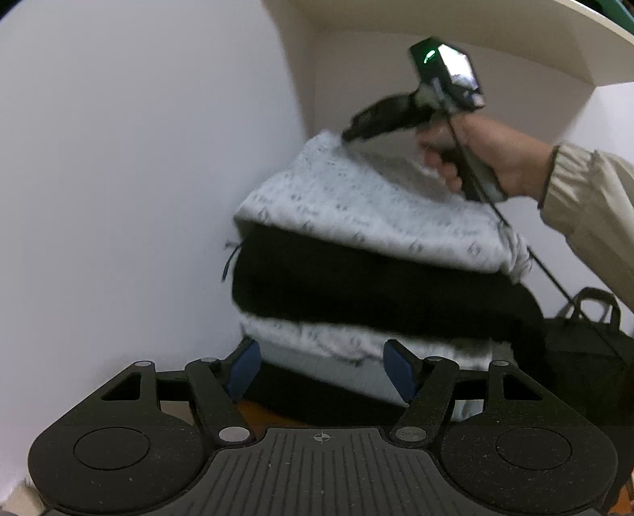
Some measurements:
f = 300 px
Does the camera see the spot at (104, 230) at a greater distance than the spot at (229, 42)?
=> no
Can you tell me which is farther away, the spot at (125, 129) or the spot at (307, 292)?
=> spot at (307, 292)
Depth of the spot at (339, 309) from the viewer? [centimetres] Number only.
=> 25.4
How far back from the lens is the spot at (336, 26)? [centimetres] Number only.
=> 38.4
Tell me the distance from the viewpoint to the spot at (301, 242). [centimetres] Number only.
=> 25.4
